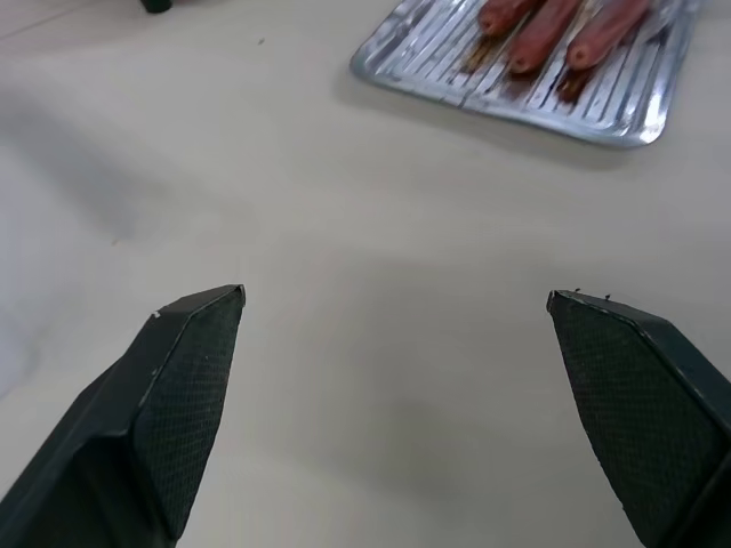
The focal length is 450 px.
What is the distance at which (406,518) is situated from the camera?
10.2 cm

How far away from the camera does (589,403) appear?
83 millimetres

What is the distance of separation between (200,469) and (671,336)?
80 millimetres

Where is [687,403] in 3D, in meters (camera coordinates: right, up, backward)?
(0.045, -0.018, -0.061)

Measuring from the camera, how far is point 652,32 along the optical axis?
24.8 centimetres

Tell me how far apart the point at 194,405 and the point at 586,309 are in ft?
0.241

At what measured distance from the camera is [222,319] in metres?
0.086

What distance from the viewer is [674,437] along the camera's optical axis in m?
0.062

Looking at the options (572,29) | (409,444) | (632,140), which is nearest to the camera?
(409,444)

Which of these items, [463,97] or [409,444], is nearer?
[409,444]

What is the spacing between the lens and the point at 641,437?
0.069 m

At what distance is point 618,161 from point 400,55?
0.138m

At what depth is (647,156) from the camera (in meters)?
0.189

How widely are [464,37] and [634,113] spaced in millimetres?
111

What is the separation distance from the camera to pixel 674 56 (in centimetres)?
23.1

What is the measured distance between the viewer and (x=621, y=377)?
7.4 centimetres

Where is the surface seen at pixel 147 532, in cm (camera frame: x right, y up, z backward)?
(-3.0, -3.6, -6.2)

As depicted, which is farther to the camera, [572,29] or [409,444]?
[572,29]

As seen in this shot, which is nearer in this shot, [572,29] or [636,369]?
[636,369]

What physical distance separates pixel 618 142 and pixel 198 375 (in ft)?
0.649

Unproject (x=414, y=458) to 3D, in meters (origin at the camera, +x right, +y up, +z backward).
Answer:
(0.013, -0.046, -0.112)

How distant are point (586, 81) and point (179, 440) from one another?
24.8 centimetres

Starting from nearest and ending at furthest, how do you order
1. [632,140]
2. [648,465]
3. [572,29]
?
[648,465] → [632,140] → [572,29]
